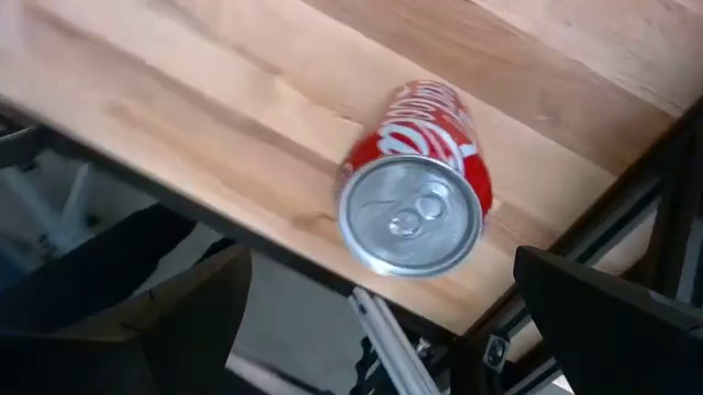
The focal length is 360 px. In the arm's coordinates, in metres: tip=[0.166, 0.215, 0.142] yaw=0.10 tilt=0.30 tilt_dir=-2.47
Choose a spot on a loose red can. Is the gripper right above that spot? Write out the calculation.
Loose red can: at (415, 209)
Spot straight below the gripper: (403, 219)
Error right in the image ≈ 0.004 m
Error up in the image ≈ 0.004 m
Image right, in the arm's axes = (cos(yaw), sin(yaw)) = (cos(0.10), sin(0.10)) = (0.995, 0.100)
Image up, in the arm's axes = (-sin(yaw), cos(yaw)) = (-0.100, 0.995)
Move = error right · image right + error up · image up = 0.004 · (0.995, 0.100) + 0.004 · (-0.100, 0.995) = (0.004, 0.004) m
Target = tip + move = (0.166, 0.215) + (0.004, 0.004) = (0.170, 0.219) m
Length of the move = √(0.004² + 0.004²) = 0.006 m
Lined up (within 0.02 m)? 0.006 < 0.02, so yes
